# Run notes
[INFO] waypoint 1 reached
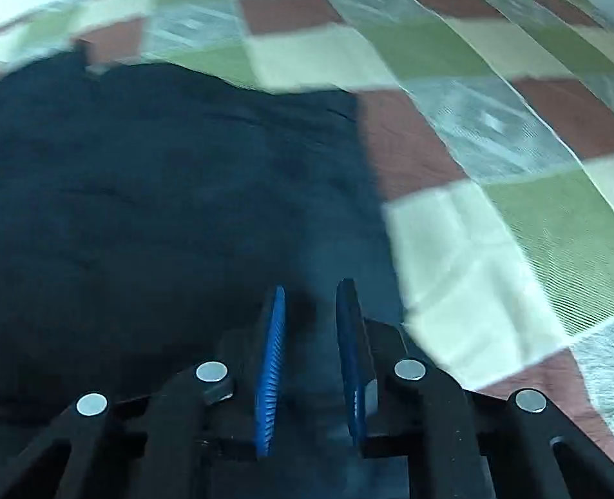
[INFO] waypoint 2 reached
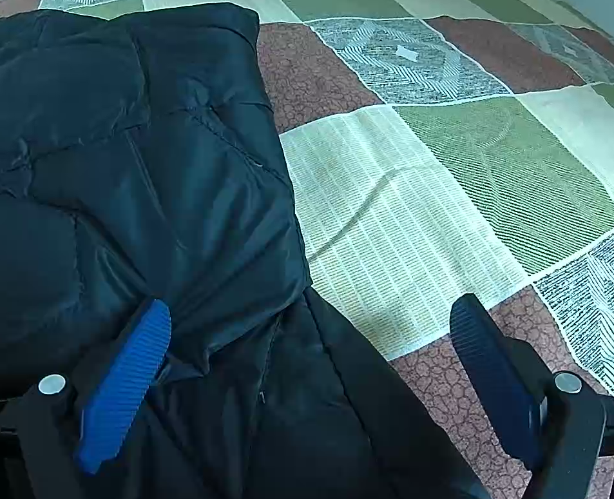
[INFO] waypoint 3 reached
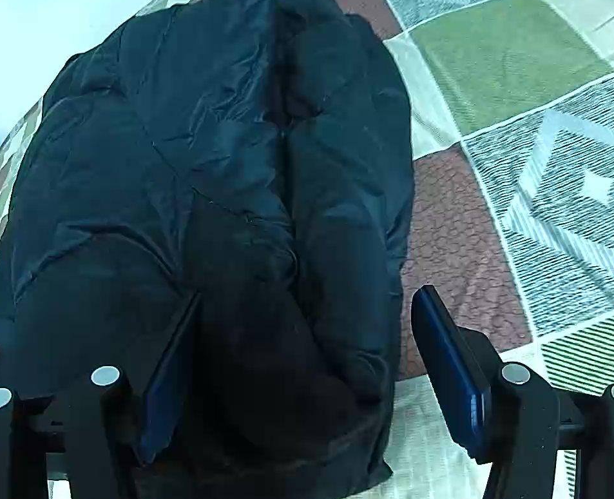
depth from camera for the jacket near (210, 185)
around 142 millimetres
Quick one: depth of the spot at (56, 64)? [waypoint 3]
around 685 millimetres
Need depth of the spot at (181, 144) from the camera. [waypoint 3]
around 153 millimetres
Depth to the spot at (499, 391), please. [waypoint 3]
around 73 millimetres
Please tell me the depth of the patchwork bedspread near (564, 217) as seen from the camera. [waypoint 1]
around 205 millimetres
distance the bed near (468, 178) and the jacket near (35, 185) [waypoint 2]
around 170 millimetres
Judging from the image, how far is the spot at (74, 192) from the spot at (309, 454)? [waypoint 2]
around 104 millimetres
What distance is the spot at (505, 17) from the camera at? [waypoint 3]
around 179 millimetres
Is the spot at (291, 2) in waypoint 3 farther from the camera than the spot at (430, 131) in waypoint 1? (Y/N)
N
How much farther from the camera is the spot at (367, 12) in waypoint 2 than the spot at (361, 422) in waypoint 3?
148 millimetres
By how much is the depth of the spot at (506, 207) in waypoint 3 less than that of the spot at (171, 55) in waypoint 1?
161 millimetres
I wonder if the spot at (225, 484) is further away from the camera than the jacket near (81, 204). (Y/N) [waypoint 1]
N
